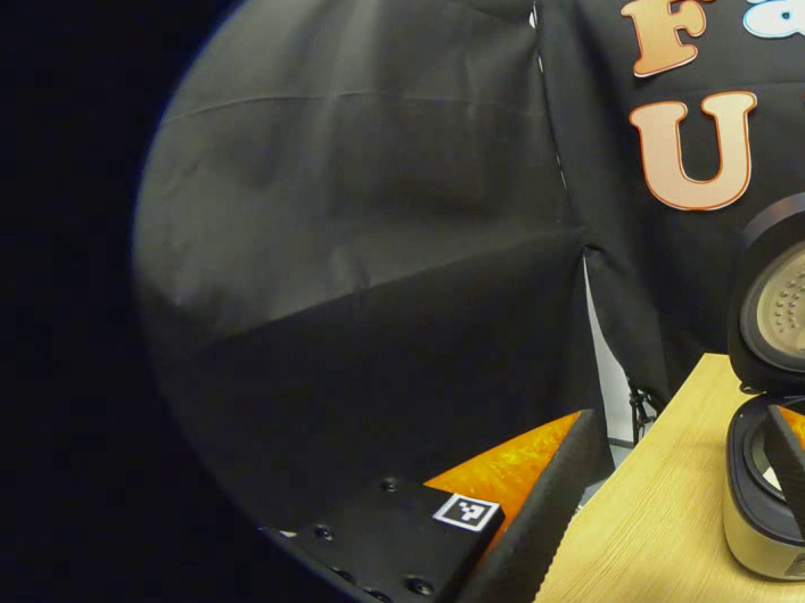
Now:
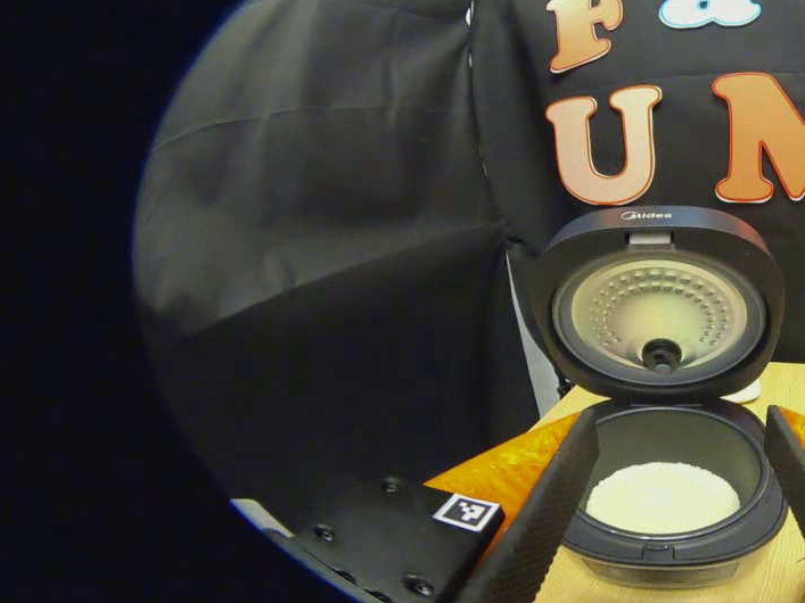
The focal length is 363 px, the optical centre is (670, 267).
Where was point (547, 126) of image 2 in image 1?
[630, 132]
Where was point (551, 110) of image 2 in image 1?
[636, 115]
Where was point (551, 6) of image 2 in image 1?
[627, 11]
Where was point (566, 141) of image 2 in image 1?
[653, 146]
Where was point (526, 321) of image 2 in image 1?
[602, 331]
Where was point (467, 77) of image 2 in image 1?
[540, 80]
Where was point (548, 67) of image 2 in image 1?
[630, 71]
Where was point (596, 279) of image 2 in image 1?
[800, 259]
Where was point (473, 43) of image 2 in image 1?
[542, 46]
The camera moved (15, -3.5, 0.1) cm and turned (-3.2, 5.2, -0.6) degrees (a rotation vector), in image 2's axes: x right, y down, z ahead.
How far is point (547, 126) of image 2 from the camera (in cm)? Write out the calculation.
In image 1: (630, 132)
Lens distortion: too large to triangulate
Depth ≈ 89.2 cm
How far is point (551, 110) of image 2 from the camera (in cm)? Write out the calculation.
In image 1: (636, 115)
Lens distortion: too large to triangulate
Depth ≈ 84.1 cm
